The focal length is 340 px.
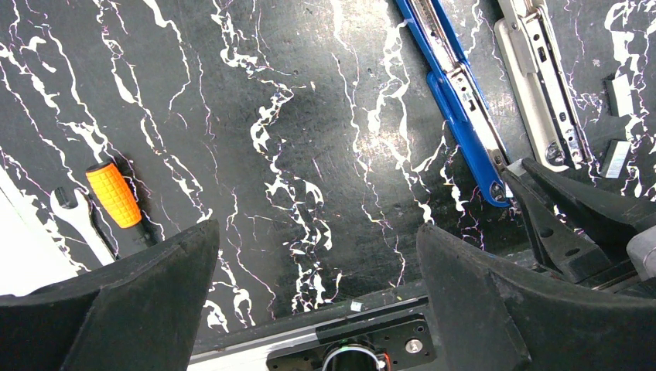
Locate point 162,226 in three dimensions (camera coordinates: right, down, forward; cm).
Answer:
(-16.5, 3.9, 34.4)

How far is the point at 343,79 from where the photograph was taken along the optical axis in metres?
0.294

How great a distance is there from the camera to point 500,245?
0.354 metres

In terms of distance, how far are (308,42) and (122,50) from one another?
0.160 meters

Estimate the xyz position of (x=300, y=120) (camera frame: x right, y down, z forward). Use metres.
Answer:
(-0.020, -0.063, 0.306)

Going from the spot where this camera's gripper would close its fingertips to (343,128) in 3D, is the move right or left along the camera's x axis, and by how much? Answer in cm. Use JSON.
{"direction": "right", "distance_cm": 2.2}

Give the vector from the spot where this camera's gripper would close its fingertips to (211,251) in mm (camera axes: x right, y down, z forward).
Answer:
(-44, 9, -8)

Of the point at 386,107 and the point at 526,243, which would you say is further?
the point at 526,243

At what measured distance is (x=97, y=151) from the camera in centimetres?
31.5

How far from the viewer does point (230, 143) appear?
1.029 ft

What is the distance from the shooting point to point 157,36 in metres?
0.281

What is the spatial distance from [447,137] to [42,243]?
16.89 inches

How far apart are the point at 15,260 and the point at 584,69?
0.595 m

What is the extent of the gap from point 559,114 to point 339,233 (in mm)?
223

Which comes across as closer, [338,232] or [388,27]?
[388,27]

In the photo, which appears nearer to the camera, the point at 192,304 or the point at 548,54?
the point at 192,304

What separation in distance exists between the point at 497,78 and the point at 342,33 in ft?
0.468

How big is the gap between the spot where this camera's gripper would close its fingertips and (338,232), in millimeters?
201

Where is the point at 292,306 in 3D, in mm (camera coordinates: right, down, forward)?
(-34, 134, 380)

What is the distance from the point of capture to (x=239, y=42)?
28.3cm

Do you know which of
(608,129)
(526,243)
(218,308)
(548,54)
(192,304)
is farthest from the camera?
(218,308)

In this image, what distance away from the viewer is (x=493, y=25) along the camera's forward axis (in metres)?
0.279

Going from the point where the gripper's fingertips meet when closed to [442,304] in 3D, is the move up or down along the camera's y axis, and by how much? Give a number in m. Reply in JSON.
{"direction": "down", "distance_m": 0.024}

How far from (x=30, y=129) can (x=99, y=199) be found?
9.1cm

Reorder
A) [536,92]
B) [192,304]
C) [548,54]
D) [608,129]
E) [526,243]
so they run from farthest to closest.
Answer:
1. [526,243]
2. [608,129]
3. [536,92]
4. [548,54]
5. [192,304]

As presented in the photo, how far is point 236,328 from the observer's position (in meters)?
0.392

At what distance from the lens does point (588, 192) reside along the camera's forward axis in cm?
21.5
